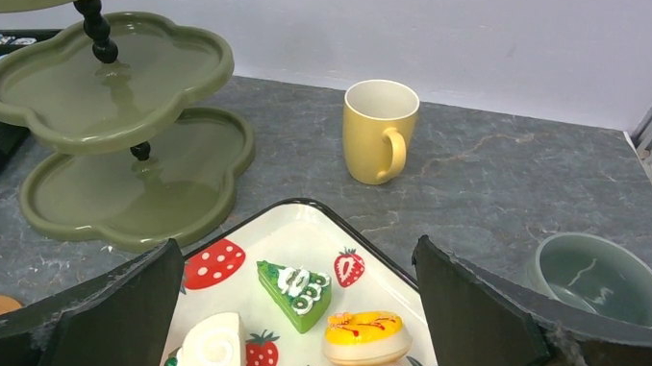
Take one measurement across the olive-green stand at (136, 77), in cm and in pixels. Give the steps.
Physical span ≈ 21.6 cm
Endpoints: (14, 124), (226, 43)
Span in the image = √((226 - 14)² + (124 - 43)²) = 227 px
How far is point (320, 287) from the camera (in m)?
0.36
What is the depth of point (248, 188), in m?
0.50
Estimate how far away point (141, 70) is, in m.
0.42
